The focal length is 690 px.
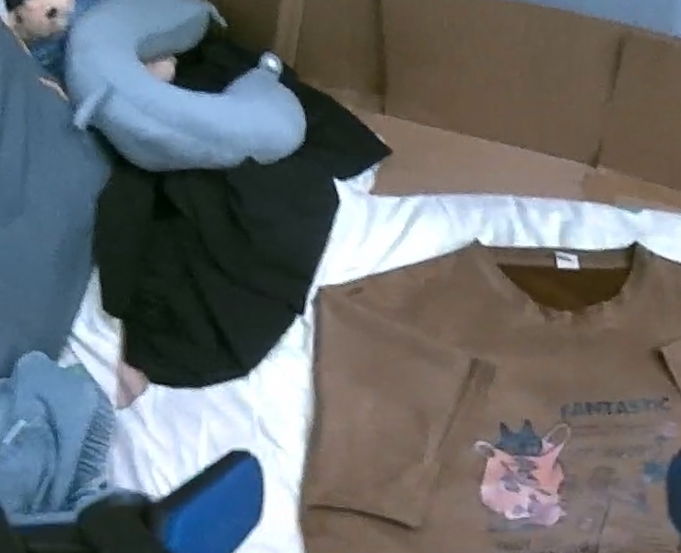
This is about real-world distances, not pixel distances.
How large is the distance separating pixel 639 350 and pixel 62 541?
66.6 cm

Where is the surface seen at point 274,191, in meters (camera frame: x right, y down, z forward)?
(-0.068, -0.086, 0.694)

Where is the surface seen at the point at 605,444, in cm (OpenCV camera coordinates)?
(25.1, 16.2, 61.1)

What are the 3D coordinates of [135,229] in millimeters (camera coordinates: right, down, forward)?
(-214, -49, 695)

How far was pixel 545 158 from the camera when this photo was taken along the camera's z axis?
0.843m

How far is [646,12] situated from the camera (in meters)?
0.696

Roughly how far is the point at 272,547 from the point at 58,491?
20.2 centimetres

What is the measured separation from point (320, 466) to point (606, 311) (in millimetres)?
334

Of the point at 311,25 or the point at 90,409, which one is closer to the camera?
the point at 90,409

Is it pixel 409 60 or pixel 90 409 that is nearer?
pixel 90 409

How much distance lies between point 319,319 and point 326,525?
8.14 inches

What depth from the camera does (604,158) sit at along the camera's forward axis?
84.2 cm

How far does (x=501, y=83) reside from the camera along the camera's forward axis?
0.811m

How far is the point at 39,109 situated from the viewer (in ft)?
2.092

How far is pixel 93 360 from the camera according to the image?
711 mm

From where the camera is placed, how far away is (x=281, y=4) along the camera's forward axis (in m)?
0.780

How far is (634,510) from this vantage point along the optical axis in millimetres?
570

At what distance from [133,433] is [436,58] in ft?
1.831

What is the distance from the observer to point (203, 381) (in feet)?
2.225

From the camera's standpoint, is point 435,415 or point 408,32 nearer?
point 435,415

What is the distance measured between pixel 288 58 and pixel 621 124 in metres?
0.437
